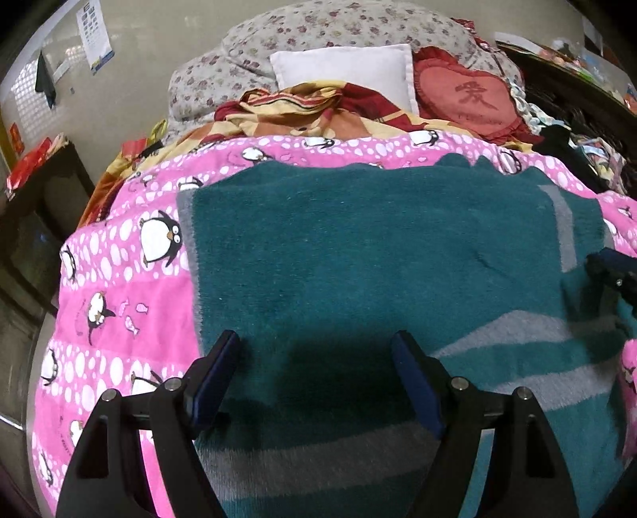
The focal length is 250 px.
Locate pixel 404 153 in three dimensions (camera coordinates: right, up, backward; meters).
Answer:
(0.137, 0.177, -0.335)

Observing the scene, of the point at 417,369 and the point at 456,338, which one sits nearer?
the point at 417,369

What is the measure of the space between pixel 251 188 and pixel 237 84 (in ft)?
2.159

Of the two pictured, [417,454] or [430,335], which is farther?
[430,335]

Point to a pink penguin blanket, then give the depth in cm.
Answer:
(131,303), 17.3 cm

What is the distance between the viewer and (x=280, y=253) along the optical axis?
6.19 inches

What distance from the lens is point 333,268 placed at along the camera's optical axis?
0.495 feet

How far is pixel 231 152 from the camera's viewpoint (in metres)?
0.320

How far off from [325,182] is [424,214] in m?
0.072

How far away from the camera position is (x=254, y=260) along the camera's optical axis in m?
0.155

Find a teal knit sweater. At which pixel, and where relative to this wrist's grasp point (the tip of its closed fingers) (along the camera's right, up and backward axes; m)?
(358, 255), offset (0.027, 0.042, -0.022)

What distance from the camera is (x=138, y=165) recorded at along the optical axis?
0.511 m

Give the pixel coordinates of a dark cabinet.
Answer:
[36, 215]

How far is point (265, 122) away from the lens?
48.2 cm

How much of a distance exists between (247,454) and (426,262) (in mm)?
159

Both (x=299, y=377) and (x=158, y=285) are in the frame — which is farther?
(x=158, y=285)

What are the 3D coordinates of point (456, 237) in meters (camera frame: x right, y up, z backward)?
(0.098, 0.021, -0.150)

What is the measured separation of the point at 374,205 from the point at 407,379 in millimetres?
113

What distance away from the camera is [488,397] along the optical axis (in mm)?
62

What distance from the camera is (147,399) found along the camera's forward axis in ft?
0.204
